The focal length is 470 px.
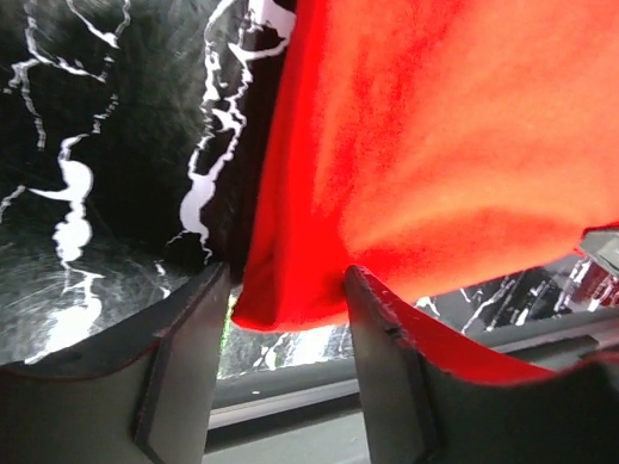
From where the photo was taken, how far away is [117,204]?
0.391 feet

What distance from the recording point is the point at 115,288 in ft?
0.433

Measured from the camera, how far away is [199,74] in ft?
0.371

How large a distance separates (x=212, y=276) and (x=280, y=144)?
0.137ft

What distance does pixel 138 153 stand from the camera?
11.5 cm

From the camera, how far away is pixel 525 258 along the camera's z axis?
0.236 m

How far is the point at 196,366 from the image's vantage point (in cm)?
10.9

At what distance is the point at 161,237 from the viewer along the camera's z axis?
132mm

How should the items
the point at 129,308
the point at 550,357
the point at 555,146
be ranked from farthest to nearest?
the point at 550,357 → the point at 555,146 → the point at 129,308

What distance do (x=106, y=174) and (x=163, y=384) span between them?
0.057m

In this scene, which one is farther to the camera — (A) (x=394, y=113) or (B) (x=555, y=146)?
(B) (x=555, y=146)

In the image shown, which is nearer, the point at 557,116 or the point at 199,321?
the point at 199,321

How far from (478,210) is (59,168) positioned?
0.155m

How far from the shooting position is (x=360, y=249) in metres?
0.161

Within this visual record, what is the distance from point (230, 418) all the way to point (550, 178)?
0.179 metres

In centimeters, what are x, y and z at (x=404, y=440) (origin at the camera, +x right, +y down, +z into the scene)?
(1.6, 3.5, 7.9)

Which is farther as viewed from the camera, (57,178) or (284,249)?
(284,249)

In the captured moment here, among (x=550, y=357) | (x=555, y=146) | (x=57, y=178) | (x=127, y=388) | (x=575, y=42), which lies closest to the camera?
(x=127, y=388)

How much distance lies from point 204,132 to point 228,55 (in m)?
0.021

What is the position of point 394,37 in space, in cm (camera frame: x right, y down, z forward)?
(2.4, -5.5, 13.1)

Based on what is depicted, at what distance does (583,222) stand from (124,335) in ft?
0.830

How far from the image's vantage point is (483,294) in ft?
0.848

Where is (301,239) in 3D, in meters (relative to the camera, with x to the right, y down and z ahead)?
(-0.003, 0.002, 0.142)
